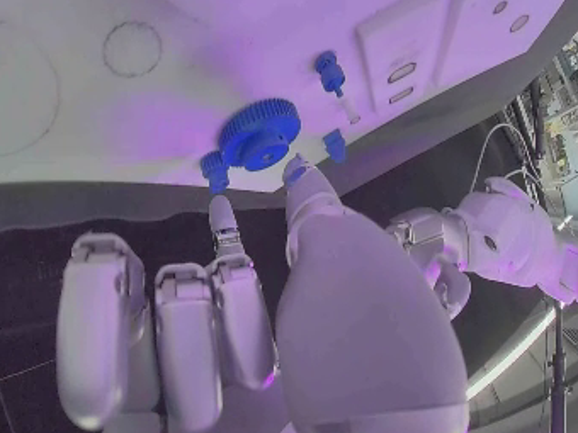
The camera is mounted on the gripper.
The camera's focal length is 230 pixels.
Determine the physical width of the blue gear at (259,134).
~2.1 inches.

